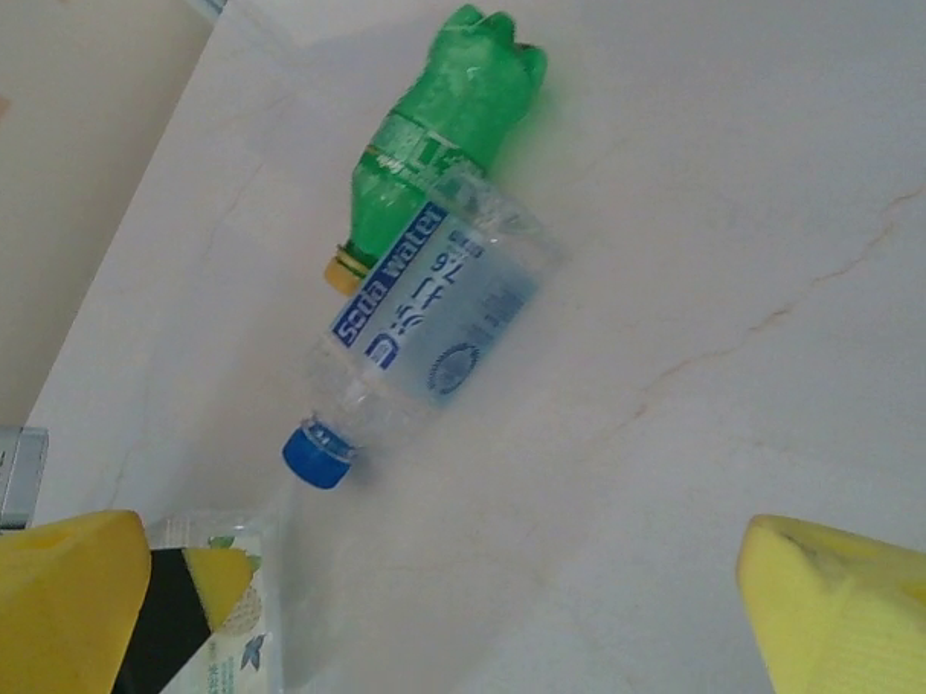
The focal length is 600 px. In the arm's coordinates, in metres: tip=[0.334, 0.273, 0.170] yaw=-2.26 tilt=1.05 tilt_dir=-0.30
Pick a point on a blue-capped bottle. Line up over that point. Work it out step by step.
Blue-capped bottle: at (423, 337)
Spot straight below the gripper: (680, 591)
Gap right in the picture: about -0.078 m
Gap up in the picture: about 0.099 m
Picture right, in the arm's axes = (cos(yaw), sin(yaw)) = (cos(-2.26), sin(-2.26)) = (-0.636, -0.772)
Picture up, in the arm's axes = (-sin(yaw), cos(yaw)) = (0.772, -0.636)
Move = gap right * picture right + gap up * picture up = -0.078 * (-0.636, -0.772) + 0.099 * (0.772, -0.636) = (0.126, -0.003) m
New position = tip + move = (0.334, 0.273) + (0.126, -0.003) = (0.460, 0.270) m
Distance to move = sqrt(0.126^2 + (-0.003)^2) = 0.126 m
Lined up before moving (within 0.02 m)? 0.126 >= 0.02, so no
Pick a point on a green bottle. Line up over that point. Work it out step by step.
Green bottle: at (446, 109)
Spot straight below the gripper: (680, 591)
Gap right in the picture: about -0.062 m
Gap up in the picture: about 0.216 m
Picture right, in the arm's axes = (cos(yaw), sin(yaw)) = (cos(-2.26), sin(-2.26)) = (-0.636, -0.772)
Picture up, in the arm's axes = (-sin(yaw), cos(yaw)) = (0.772, -0.636)
Move = gap right * picture right + gap up * picture up = -0.062 * (-0.636, -0.772) + 0.216 * (0.772, -0.636) = (0.206, -0.090) m
New position = tip + move = (0.334, 0.273) + (0.206, -0.090) = (0.540, 0.183) m
Distance to move = sqrt(0.206^2 + (-0.090)^2) = 0.225 m
Lined up before moving (within 0.02 m)? 0.225 >= 0.02, so no
